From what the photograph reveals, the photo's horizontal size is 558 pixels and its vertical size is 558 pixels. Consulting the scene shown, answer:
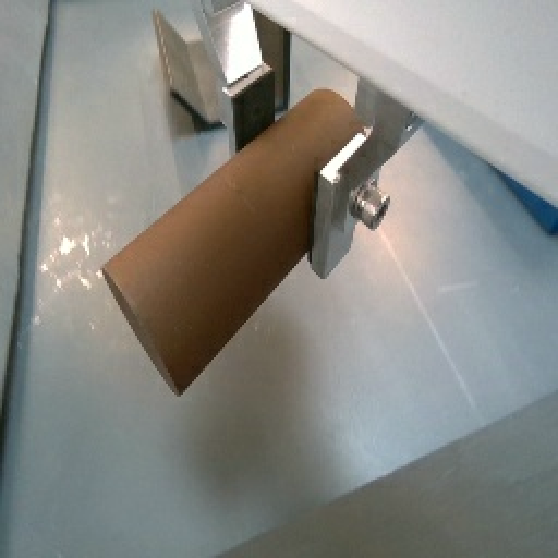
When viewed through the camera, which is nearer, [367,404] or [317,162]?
[317,162]

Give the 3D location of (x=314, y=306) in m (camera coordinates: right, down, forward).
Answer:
(0.027, 0.013, 0.222)

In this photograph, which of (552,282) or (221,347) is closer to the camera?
(221,347)

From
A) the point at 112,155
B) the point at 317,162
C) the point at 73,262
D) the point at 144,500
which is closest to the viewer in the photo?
the point at 317,162

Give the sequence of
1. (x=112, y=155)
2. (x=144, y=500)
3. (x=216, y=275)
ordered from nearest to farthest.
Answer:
(x=216, y=275)
(x=144, y=500)
(x=112, y=155)

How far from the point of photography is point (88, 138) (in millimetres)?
304

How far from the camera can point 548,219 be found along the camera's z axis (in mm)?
248

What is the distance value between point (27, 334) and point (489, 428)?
274 millimetres

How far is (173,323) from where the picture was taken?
0.359 feet

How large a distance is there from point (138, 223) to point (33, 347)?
3.62 inches

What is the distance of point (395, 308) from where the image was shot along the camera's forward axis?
0.727 feet

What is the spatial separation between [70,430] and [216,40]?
168 mm

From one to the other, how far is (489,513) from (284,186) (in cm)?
12.4

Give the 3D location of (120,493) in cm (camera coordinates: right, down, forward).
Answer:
(-7.7, 8.1, 17.0)

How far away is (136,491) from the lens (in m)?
0.17

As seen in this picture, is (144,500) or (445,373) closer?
(144,500)

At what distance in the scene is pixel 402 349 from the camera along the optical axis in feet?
0.68

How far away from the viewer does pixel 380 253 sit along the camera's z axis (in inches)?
9.55

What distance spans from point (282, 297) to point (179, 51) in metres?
0.23

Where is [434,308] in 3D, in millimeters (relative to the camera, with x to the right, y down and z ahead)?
(106, 15, 222)

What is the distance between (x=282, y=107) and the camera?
31.8 cm

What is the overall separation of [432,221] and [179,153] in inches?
8.30

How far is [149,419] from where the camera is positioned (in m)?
0.19
